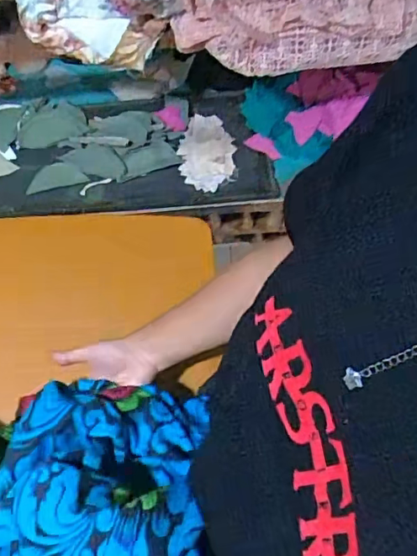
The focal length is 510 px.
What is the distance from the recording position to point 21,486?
0.50 metres

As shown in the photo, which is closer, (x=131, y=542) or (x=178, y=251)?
(x=131, y=542)

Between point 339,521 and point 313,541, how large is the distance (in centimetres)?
1.9

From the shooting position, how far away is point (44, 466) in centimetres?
48.6

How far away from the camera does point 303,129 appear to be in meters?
0.90

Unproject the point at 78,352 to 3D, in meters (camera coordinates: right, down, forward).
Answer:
(-0.147, 0.082, 0.571)

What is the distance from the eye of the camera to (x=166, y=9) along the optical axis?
0.63 m

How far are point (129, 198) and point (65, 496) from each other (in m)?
0.52

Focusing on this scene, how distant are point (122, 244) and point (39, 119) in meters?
0.34

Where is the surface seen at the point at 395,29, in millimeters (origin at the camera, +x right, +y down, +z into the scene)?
(225, -300, 616)

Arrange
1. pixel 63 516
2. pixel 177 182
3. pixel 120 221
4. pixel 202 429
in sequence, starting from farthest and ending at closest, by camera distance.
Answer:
pixel 177 182, pixel 120 221, pixel 202 429, pixel 63 516

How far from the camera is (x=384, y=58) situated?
2.148ft

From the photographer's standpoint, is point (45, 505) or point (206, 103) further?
point (206, 103)

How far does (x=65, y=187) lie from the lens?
33.84 inches

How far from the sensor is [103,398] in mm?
547

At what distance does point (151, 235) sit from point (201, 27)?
0.30 m

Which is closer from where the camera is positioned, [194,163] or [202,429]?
[202,429]

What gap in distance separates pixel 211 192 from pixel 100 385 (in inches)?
16.70

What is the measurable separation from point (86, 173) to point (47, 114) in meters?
0.17

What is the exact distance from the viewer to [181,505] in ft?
1.68

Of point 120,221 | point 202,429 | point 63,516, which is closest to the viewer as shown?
point 63,516

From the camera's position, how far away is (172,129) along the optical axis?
0.91 metres

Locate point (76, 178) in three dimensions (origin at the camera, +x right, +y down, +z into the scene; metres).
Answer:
(-0.230, -0.174, 0.864)
